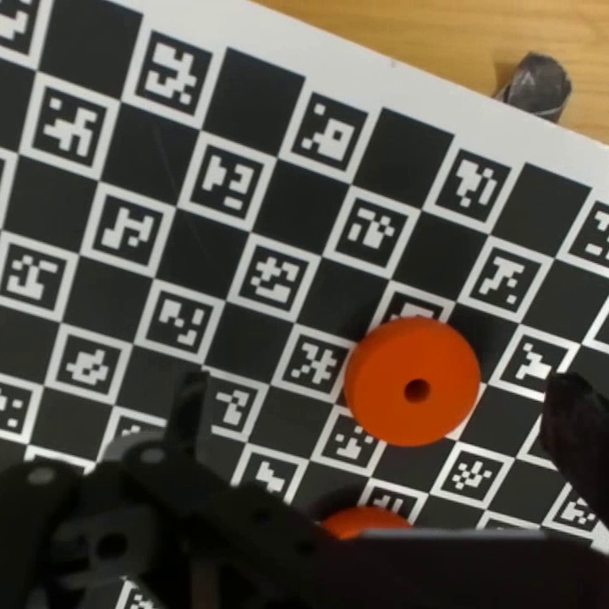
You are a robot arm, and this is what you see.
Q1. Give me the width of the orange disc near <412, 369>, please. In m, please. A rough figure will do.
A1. It's about 0.04 m across.

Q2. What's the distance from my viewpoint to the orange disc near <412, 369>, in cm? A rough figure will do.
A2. Somewhere near 17 cm.

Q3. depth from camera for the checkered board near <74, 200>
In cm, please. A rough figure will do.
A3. 16 cm or so.

